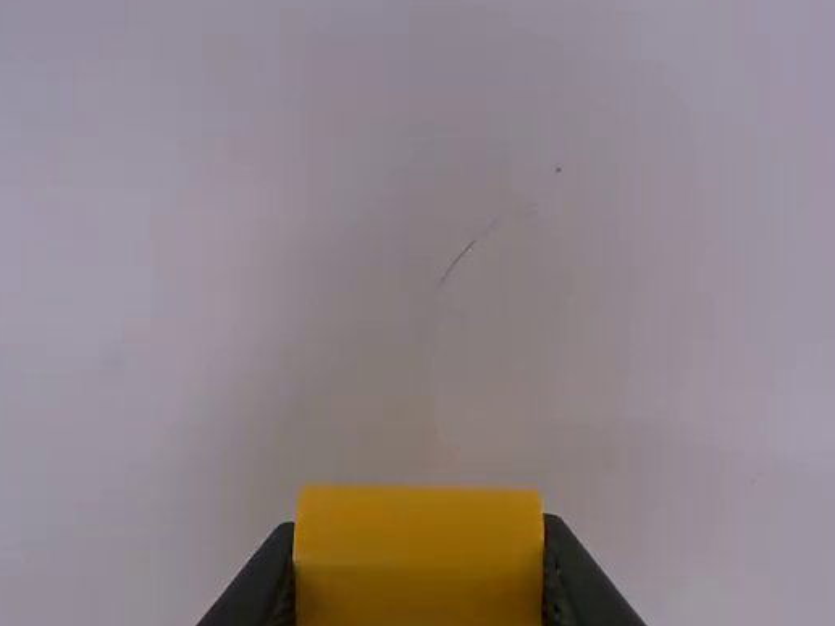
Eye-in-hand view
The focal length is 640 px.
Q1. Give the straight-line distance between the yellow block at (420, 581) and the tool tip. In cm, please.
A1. 1.4

